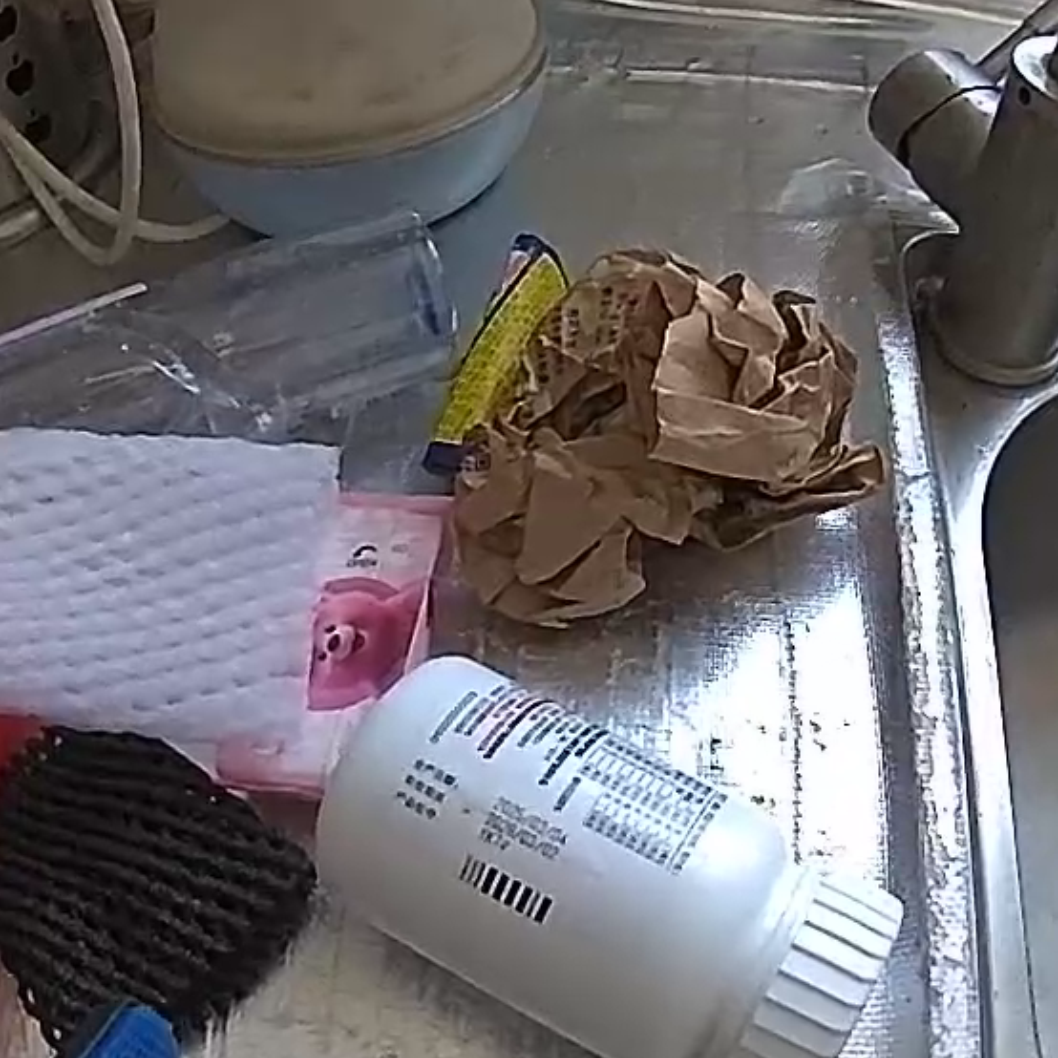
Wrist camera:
Judging by the photo, is the white plastic bottle more to the left or more to the right than the tap? Answer: left
Can you confirm whether the white plastic bottle is wider than 0.04 m? (yes/no) Answer: yes
If the white plastic bottle were slid to the tap, which way would it move in the image, down or up? Answer: up
